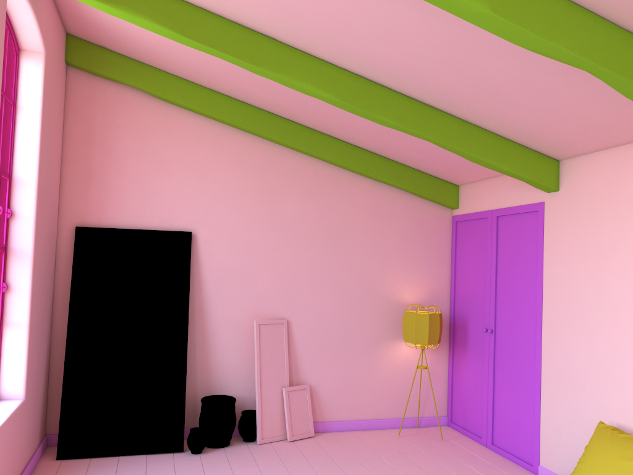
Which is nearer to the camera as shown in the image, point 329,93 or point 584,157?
point 329,93

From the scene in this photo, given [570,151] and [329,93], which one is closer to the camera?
[329,93]

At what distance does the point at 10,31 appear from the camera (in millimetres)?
4293

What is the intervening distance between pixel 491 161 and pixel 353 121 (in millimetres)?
1487

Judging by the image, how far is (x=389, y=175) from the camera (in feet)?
21.2

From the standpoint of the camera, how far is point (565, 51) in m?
2.89

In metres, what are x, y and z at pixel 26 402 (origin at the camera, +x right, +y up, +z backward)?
(-2.40, -1.31, -4.54)

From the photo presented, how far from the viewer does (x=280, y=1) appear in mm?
3748

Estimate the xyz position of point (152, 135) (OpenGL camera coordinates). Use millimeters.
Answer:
(-1747, 1156, -5834)

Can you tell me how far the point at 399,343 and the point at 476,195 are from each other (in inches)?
77.2

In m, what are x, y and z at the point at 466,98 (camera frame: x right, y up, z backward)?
(1.19, 1.16, -4.35)

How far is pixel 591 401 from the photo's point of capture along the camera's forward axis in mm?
4543

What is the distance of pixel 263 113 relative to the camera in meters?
6.04

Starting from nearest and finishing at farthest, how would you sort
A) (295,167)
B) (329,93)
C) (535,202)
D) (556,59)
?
(556,59)
(329,93)
(535,202)
(295,167)

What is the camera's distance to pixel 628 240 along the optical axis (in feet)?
14.0

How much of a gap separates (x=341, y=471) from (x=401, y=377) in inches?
69.6

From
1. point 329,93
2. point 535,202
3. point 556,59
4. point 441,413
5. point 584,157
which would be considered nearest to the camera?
point 556,59

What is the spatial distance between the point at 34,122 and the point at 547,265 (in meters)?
4.70

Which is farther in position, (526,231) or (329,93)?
(526,231)

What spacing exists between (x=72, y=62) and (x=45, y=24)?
1.00 metres

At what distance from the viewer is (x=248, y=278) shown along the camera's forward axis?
607cm

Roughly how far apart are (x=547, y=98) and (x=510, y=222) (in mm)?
1954

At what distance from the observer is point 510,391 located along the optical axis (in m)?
5.59
